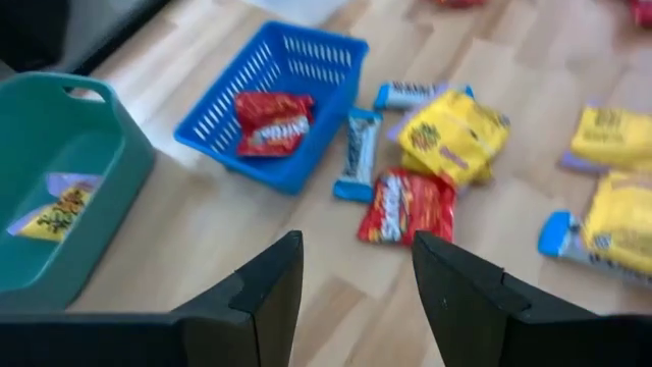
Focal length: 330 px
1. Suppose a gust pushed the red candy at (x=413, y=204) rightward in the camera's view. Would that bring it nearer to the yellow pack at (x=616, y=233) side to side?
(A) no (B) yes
(B)
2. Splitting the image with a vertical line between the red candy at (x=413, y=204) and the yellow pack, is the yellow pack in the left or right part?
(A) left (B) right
(B)
